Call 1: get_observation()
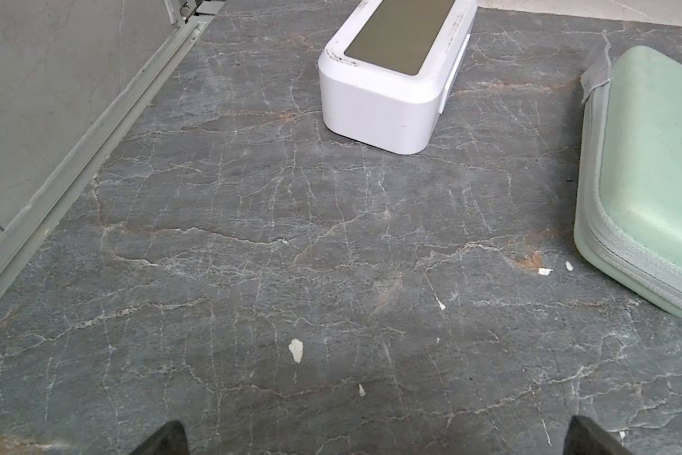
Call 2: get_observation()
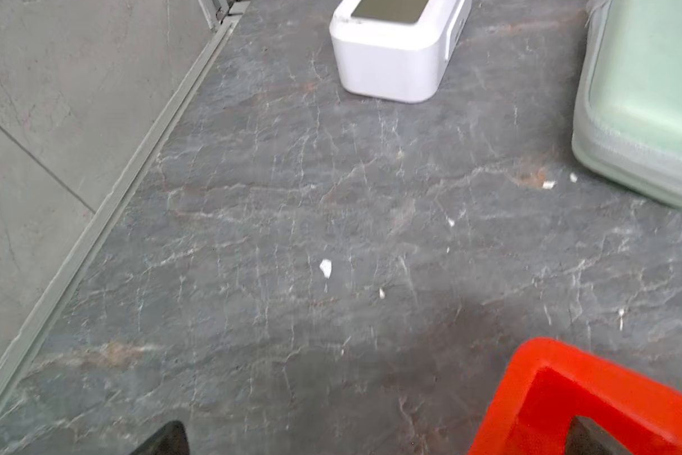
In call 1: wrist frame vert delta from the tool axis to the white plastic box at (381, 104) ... Up: 2.0 in.
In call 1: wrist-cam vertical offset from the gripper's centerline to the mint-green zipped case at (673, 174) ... Up: 1.3 in.
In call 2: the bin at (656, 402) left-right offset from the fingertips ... Right: 2.8 in.
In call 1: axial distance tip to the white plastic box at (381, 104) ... 6.6 in.
